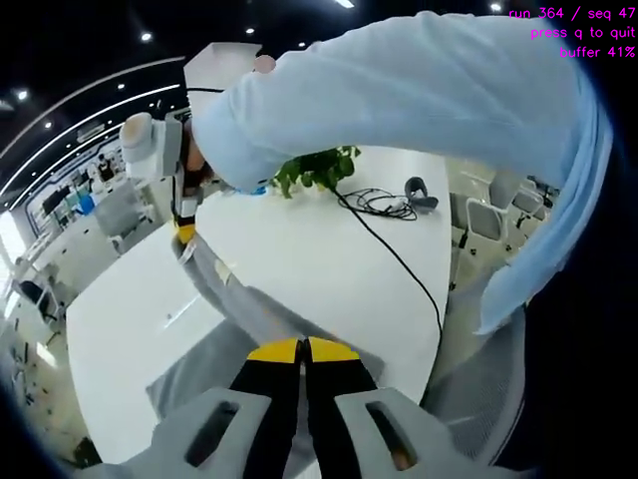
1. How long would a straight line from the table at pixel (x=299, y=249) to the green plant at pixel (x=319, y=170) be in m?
0.335 metres
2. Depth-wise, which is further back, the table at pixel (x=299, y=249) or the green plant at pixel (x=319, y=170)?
The green plant
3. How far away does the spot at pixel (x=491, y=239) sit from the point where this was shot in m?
1.036 metres
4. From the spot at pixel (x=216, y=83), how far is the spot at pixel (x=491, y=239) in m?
3.920 metres
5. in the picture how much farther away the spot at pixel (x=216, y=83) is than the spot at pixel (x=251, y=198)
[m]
1.395 metres
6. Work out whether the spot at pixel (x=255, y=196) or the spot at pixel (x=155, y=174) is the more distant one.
The spot at pixel (x=255, y=196)
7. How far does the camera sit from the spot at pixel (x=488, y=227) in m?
1.086 metres
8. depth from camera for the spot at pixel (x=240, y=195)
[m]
1.039 metres
